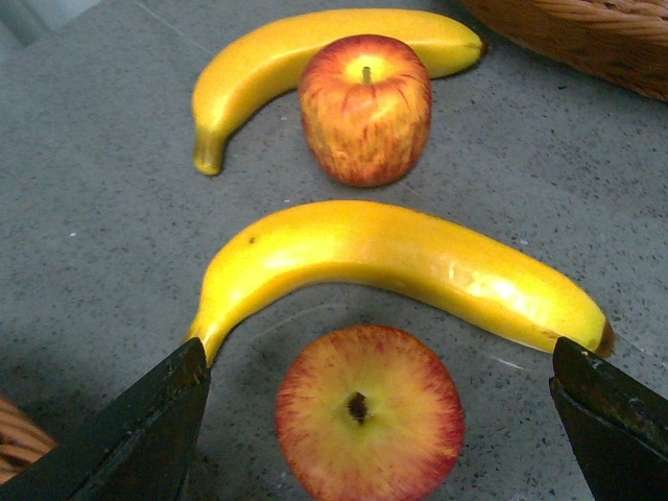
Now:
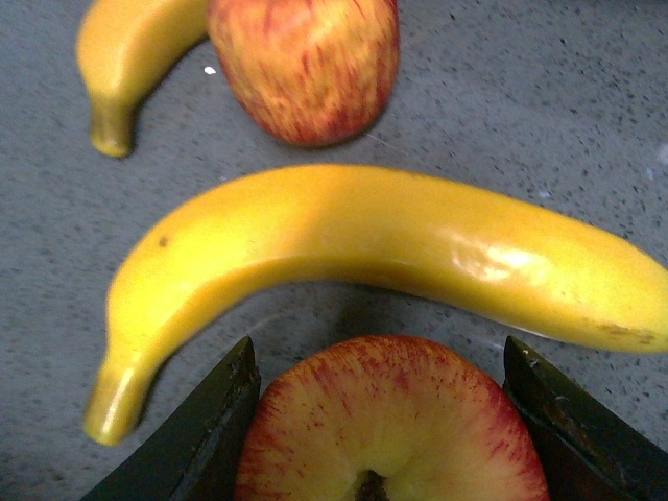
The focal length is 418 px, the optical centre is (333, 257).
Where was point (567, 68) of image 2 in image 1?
[553, 151]
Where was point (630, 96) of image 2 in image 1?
[597, 178]
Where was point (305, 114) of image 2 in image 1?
[358, 164]
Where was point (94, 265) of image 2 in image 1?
[184, 253]
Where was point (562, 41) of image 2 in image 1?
[552, 131]
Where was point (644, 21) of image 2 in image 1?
[614, 125]
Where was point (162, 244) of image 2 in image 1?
[250, 241]
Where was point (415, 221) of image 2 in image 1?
[427, 248]
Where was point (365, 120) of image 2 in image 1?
[399, 173]
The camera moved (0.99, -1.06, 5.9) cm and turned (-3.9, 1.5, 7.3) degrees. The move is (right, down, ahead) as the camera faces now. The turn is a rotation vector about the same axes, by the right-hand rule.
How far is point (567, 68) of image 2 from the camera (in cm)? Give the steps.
In image 1: (553, 151)
Lens distortion: small
With the camera's turn undone = (553, 151) rotated by (3.9, -1.5, -7.3) degrees = (527, 95)
Disparity in x = 527 - 567 = -40 px
Pixels from centre = 527 - 333 = 194 px
Depth = (focal length * move right - pixels from centre * move ahead) / disparity = (418 * 0.99 - 194 * 5.9) / (-40) = (413.82 - 1144.6) / (-40) = -730.78 / (-40) = 18.3 cm
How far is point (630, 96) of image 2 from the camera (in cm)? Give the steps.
In image 1: (597, 178)
Lens distortion: small
With the camera's turn undone = (597, 178) rotated by (3.9, -1.5, -7.3) degrees = (573, 117)
Disparity in x = 573 - 630 = -57 px
Pixels from centre = 573 - 333 = 240 px
Depth = (focal length * move right - pixels from centre * move ahead) / disparity = (418 * 0.99 - 240 * 5.9) / (-57) = (413.82 - 1416) / (-57) = -1002.18 / (-57) = 17.6 cm
